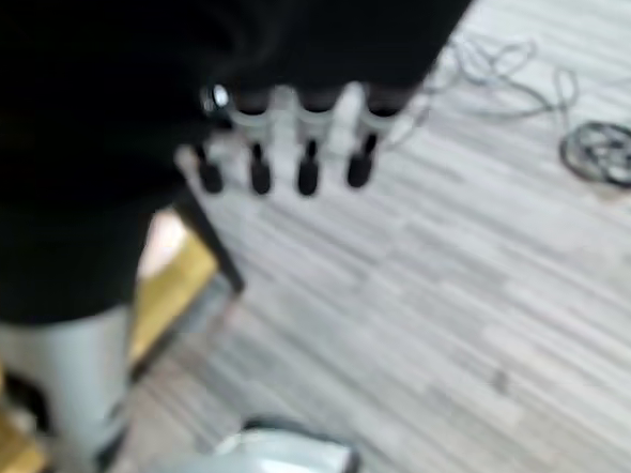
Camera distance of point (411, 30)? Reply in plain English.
From the viewpoint of this photo, point (411, 30) is 78 millimetres away.
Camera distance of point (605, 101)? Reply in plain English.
From the viewpoint of this photo, point (605, 101) is 911 millimetres away.
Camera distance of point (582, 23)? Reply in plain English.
From the viewpoint of this photo, point (582, 23) is 1087 millimetres away.
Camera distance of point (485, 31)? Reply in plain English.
From the viewpoint of this photo, point (485, 31) is 1059 millimetres away.
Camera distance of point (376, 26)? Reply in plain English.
From the viewpoint of this photo, point (376, 26) is 74 millimetres away.
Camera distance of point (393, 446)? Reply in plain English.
From the viewpoint of this photo, point (393, 446) is 534 millimetres away.
